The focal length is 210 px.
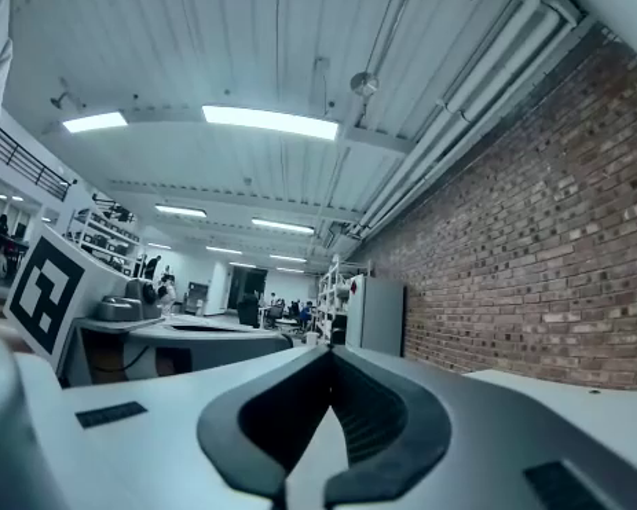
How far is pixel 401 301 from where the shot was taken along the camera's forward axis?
2359 mm

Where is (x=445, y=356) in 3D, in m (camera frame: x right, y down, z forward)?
(1.091, 0.910, 1.537)

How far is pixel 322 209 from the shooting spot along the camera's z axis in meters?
3.748

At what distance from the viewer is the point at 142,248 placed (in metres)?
4.854

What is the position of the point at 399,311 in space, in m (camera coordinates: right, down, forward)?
(0.959, 0.682, 2.328)

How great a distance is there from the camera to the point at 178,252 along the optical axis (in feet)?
16.970

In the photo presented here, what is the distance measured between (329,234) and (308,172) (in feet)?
5.584

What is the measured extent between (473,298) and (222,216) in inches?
177.09

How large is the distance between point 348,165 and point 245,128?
136.4cm

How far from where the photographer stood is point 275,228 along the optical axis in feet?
14.529

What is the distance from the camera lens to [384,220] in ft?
10.099

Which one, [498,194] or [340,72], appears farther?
[340,72]

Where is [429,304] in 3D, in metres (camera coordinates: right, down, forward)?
(1.121, 0.513, 1.910)

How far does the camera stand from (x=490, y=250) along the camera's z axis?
48.31 inches

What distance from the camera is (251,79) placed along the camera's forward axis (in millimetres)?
1483

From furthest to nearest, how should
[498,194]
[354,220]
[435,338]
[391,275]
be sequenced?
[354,220] > [391,275] > [435,338] > [498,194]

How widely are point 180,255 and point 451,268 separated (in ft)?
20.009

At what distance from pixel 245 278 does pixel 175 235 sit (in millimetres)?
2116

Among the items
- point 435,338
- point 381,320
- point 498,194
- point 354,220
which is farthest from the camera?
point 354,220

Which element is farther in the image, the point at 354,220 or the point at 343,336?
the point at 354,220

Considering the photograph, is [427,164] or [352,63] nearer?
[352,63]

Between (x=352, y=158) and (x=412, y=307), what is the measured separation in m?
1.961

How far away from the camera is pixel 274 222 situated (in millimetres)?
3868
